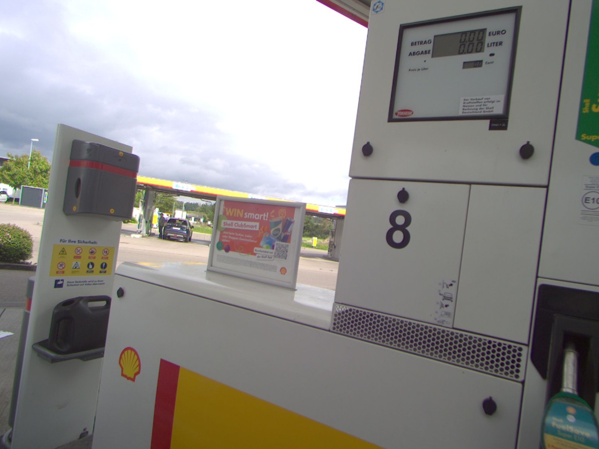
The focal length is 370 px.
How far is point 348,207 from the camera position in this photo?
3092 cm

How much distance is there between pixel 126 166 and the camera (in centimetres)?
203

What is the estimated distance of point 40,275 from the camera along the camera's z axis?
764cm

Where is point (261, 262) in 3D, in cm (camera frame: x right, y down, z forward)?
(-196, 190, 1899)

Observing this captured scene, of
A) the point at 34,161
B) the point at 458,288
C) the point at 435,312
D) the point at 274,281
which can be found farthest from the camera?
the point at 34,161

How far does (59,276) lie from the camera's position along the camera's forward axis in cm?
782

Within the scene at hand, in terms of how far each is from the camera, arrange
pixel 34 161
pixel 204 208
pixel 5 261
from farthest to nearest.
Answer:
pixel 34 161 > pixel 5 261 > pixel 204 208

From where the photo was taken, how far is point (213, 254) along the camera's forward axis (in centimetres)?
1964

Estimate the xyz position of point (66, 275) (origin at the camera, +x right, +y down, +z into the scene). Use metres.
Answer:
(-5.01, 1.06, 7.96)

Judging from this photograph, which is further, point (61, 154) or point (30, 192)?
point (30, 192)

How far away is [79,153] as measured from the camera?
1.98m

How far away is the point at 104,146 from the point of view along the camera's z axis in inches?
84.5

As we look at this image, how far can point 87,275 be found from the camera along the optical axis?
8308 millimetres

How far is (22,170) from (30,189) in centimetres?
262

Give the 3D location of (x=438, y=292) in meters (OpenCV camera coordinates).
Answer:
(4.09, 1.92, 10.77)

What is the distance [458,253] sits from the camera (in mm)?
27419

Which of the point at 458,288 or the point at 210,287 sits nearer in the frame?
the point at 210,287

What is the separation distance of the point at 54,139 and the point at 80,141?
0.46 feet

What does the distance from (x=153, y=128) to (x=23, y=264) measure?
8.40 m

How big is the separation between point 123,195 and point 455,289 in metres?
19.3

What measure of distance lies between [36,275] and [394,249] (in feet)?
72.6

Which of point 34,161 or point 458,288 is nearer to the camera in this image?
point 458,288

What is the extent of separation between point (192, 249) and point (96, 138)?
20.0 m
